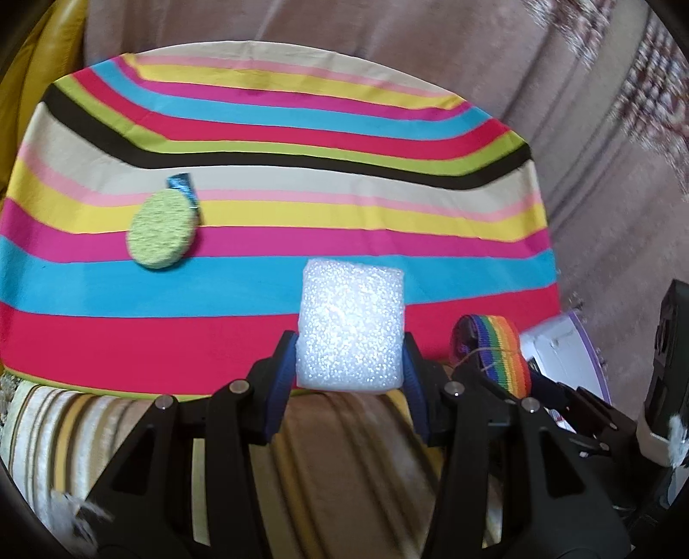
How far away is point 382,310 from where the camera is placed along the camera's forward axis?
11.4 cm

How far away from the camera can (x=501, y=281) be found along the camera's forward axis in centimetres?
34.7

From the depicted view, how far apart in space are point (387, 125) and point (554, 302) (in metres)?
0.498

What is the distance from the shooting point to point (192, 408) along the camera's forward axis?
68 millimetres

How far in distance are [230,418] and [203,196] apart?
0.953ft

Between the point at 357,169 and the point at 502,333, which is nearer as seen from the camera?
the point at 502,333

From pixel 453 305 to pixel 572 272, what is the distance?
946mm

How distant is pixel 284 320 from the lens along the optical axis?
219 mm

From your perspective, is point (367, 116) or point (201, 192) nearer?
point (201, 192)

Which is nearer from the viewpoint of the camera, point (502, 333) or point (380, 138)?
point (502, 333)

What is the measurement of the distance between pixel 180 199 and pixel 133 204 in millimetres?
105

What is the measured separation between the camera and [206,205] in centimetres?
27.1

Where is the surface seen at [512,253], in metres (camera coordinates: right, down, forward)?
(0.293, -0.031, 0.409)

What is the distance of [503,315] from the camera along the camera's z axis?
0.998ft

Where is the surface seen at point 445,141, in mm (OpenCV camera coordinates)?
(225, -297, 529)

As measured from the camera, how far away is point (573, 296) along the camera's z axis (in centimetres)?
79.4

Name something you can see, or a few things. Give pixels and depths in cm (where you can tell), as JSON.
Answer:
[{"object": "brownish carpet", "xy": [559, 86]}, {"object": "striped cloth", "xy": [276, 142], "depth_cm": 40.3}, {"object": "white foam block", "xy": [352, 326], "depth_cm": 10.9}, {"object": "green oval sponge", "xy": [164, 232], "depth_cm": 20.0}, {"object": "small blue block", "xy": [183, 185]}]

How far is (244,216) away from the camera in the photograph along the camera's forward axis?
0.278 metres
